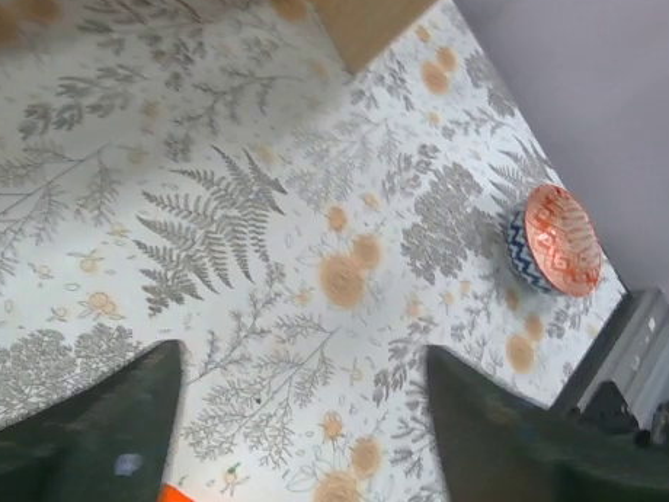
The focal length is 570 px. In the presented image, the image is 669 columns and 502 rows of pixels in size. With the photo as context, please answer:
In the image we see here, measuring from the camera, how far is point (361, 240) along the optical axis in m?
0.502

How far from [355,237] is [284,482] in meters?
0.211

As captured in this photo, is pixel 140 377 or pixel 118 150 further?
pixel 118 150

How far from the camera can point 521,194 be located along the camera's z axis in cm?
65.8

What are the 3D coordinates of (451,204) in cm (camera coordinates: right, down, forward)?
(11.7, -4.6, 58.4)

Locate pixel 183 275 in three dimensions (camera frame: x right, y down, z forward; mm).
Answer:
(-106, 18, 398)

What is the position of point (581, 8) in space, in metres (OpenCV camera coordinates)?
(0.276, -0.271, 0.664)

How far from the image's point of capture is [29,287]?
33.8 cm

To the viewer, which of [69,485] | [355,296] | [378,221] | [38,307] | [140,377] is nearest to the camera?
[69,485]

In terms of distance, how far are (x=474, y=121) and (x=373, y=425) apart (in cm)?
36.7

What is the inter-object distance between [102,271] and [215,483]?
0.159m

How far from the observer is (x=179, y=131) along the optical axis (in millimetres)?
431

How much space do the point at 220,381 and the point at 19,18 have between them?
0.285 metres

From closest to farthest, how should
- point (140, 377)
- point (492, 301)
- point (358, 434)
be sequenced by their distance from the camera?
point (140, 377) < point (358, 434) < point (492, 301)

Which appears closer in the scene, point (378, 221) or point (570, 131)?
point (378, 221)

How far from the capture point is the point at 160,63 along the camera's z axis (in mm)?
440

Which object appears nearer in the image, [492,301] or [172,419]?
[172,419]

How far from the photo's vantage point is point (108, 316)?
14.14 inches

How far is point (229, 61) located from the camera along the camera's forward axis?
478 mm

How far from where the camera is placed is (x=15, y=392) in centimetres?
31.6

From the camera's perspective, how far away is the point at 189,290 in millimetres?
397

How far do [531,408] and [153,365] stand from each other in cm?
7.6

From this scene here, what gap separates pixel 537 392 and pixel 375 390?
0.678 feet
